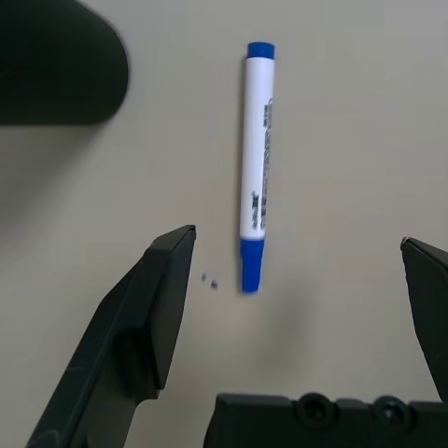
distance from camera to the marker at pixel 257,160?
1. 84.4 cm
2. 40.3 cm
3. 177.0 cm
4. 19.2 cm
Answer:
4
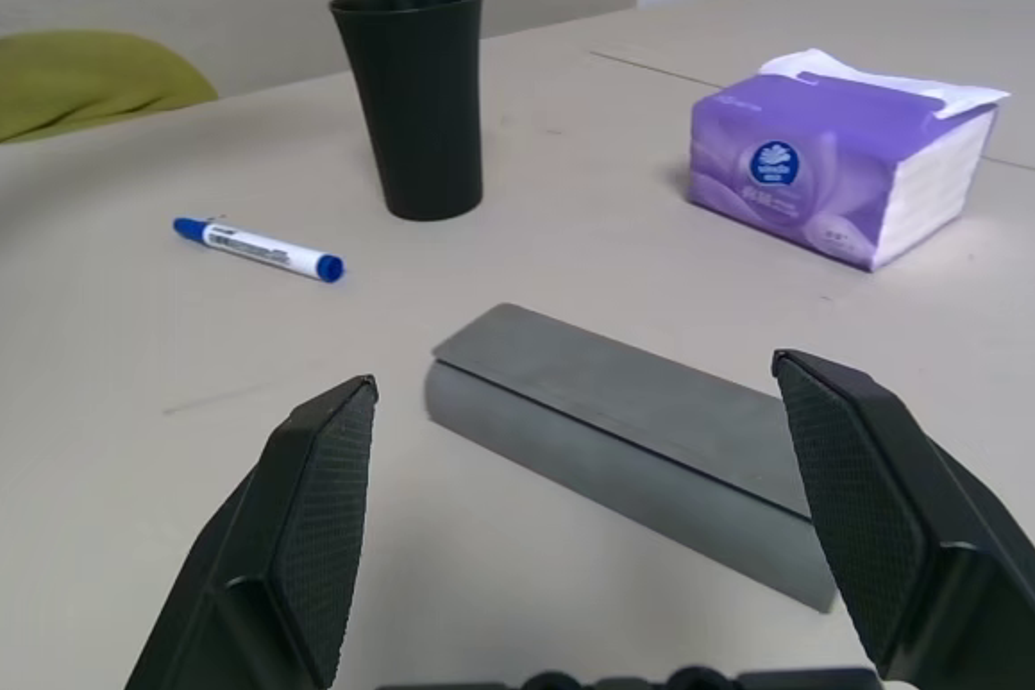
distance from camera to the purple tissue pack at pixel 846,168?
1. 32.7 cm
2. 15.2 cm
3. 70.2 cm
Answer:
1
